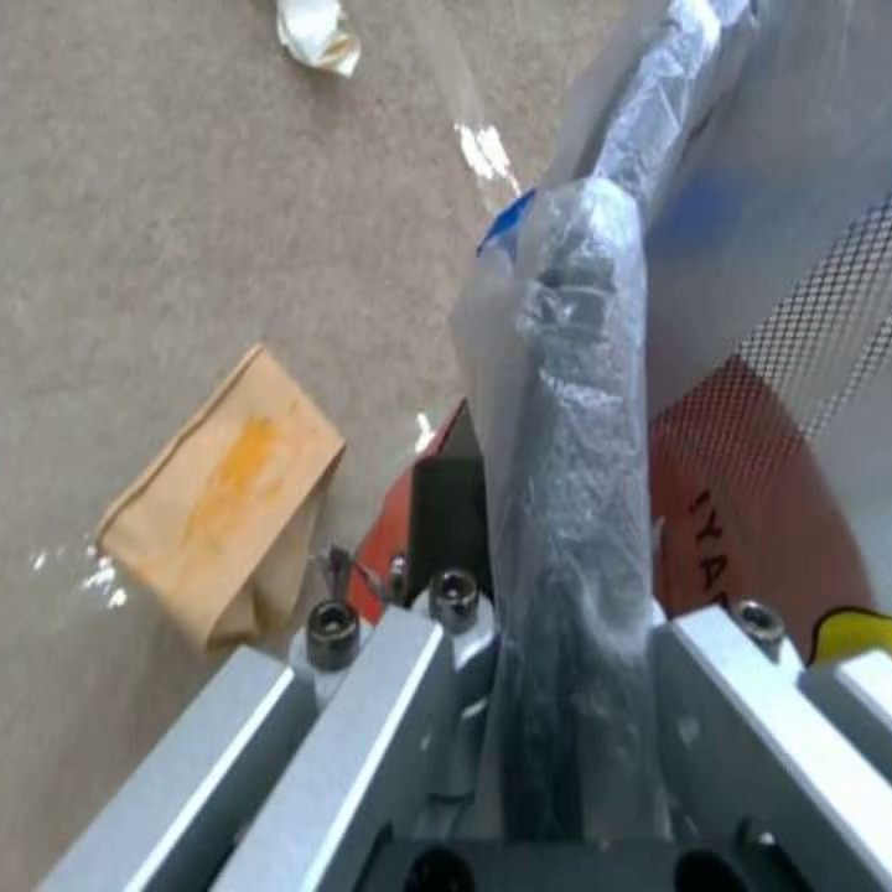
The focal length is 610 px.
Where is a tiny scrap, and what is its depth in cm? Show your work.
Pixel: (211, 528)
Edges: (169, 442), (305, 563)
Apparent size = sqrt((305 - 169)**2 + (563 - 442)**2) = 182 px
Physical size ~ 10.9 cm
Depth = focal length * physical size / apparent size = 610 * 10.9 / 182 = 36.5 cm
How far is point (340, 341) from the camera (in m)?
0.50
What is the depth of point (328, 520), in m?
0.45
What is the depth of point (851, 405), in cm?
18.8
